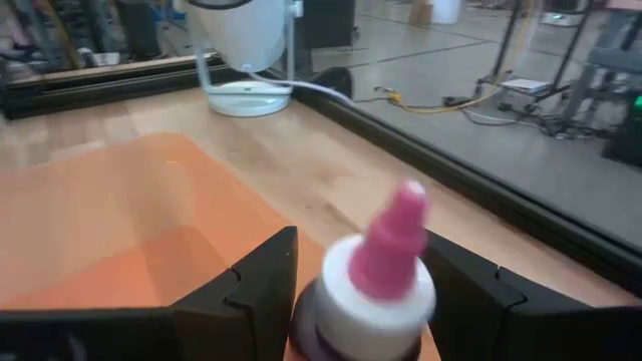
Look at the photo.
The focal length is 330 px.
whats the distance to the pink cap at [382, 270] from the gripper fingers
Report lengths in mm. around 38 mm
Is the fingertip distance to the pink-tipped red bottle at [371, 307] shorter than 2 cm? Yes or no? no
